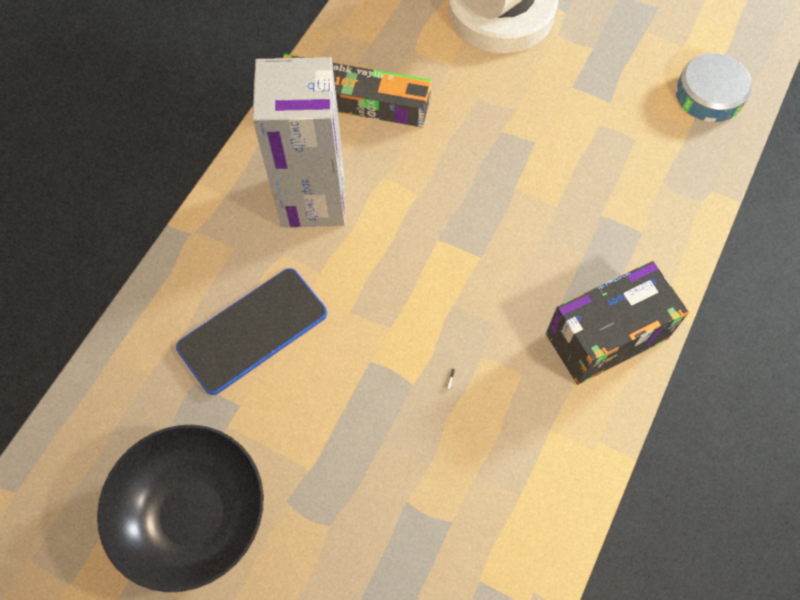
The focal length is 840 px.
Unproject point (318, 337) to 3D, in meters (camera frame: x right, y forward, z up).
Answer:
(-0.089, 0.922, -0.041)

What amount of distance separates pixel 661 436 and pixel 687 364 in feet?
0.50

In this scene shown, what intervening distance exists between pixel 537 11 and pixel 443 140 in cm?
21.3

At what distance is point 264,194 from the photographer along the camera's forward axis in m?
1.00

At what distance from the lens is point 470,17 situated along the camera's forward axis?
3.487 ft

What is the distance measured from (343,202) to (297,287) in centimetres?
11.3

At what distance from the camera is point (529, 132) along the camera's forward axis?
103.3 centimetres

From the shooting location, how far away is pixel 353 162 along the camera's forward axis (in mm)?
1015

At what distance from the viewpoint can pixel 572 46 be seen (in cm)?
108.8

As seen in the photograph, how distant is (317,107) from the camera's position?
2.611 feet

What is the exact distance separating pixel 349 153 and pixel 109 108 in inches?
39.27

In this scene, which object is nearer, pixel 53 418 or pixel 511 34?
pixel 53 418

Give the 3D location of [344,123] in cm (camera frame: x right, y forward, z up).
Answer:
(-6.8, 103.9, 21.8)

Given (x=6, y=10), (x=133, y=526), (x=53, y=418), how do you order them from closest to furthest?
(x=133, y=526) < (x=53, y=418) < (x=6, y=10)

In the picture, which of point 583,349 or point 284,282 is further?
point 284,282

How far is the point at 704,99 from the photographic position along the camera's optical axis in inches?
39.77

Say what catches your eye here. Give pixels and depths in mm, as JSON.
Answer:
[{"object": "box", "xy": [615, 322], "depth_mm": 847}, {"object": "phone", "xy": [251, 331], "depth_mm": 916}]

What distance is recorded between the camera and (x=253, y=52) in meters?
1.87
